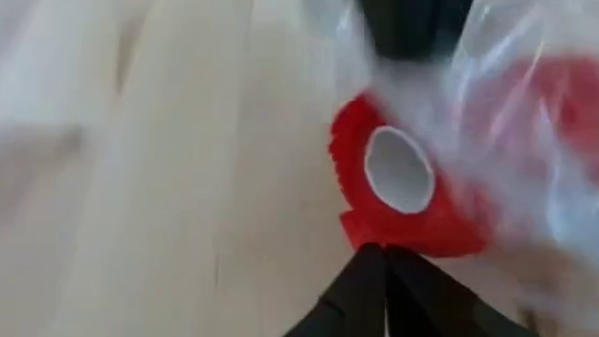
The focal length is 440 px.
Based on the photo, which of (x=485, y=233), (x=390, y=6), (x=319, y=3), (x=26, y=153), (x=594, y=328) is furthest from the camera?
(x=319, y=3)

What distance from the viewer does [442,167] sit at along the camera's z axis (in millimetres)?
102

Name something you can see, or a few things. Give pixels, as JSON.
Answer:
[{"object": "bag", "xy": [588, 194]}]

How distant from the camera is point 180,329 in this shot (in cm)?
12.1

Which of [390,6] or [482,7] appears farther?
[482,7]

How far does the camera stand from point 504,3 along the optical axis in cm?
21.8

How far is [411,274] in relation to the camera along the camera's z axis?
3.24 inches

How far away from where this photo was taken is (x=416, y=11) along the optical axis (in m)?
0.07

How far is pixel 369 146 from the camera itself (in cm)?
10.7

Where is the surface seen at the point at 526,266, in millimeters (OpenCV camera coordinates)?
(73, 32, 136)

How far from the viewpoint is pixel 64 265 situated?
0.428 feet

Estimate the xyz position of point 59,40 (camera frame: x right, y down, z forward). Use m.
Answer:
(-0.093, -0.050, 0.185)

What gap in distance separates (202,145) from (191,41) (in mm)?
55

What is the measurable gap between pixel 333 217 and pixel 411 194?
4.3 cm

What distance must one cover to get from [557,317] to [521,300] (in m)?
0.01

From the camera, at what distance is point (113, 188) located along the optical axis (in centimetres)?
14.6

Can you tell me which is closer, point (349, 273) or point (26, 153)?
point (349, 273)

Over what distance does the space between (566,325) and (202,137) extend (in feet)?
0.44
